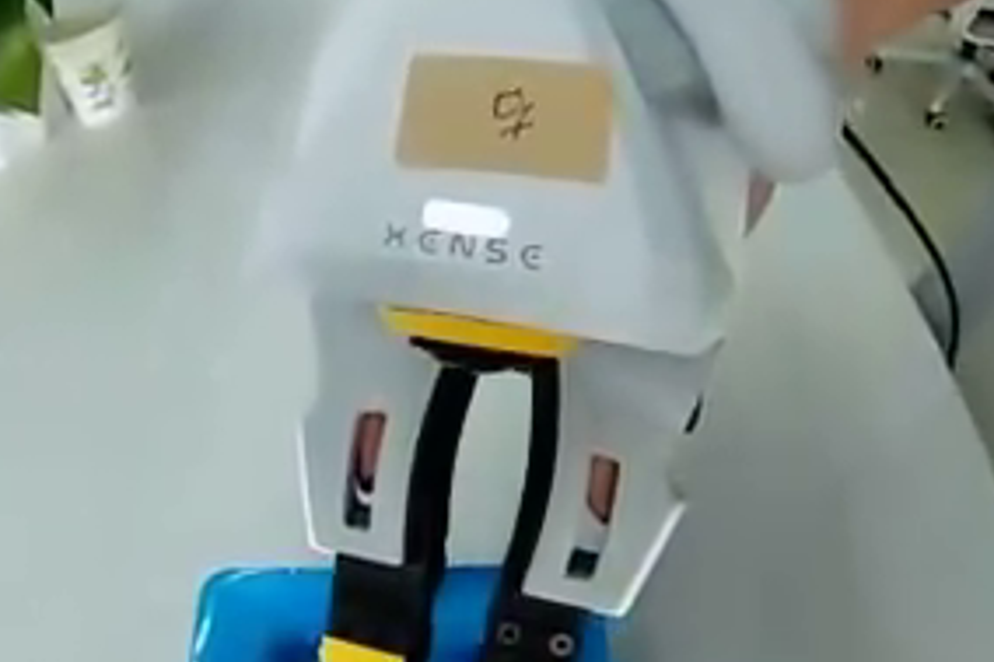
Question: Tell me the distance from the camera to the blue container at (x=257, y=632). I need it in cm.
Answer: 23.2

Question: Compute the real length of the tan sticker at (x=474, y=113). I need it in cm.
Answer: 2.5

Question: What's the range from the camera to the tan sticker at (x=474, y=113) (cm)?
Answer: 8.5

